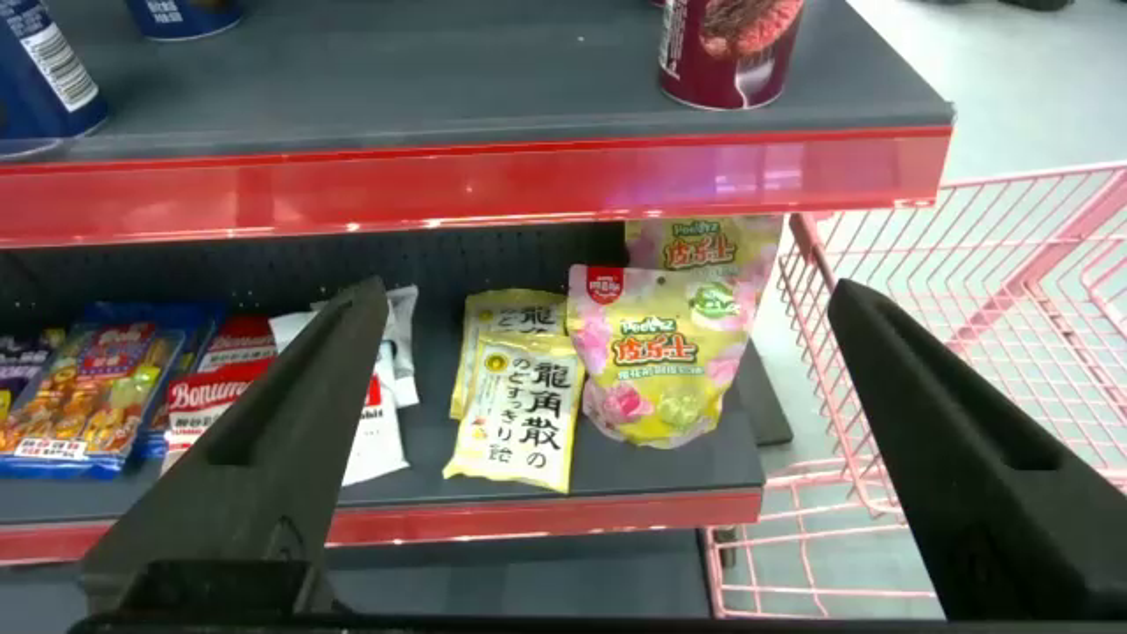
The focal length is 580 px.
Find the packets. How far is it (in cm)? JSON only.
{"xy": [513, 405], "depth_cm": 64.1}
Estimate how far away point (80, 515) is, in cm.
59.1
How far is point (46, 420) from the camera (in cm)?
63.0
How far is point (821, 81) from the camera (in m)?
0.299
